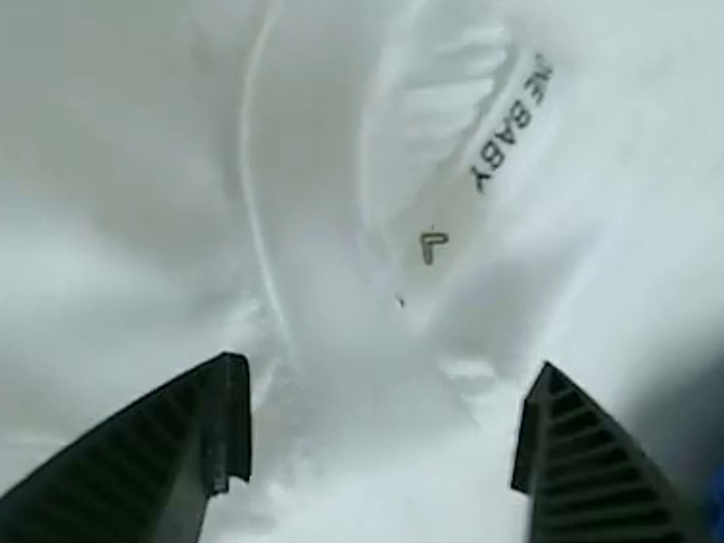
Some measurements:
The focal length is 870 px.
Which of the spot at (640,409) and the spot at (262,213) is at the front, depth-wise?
spot at (262,213)

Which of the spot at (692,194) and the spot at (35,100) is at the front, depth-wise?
spot at (35,100)

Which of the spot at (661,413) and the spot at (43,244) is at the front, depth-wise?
spot at (43,244)

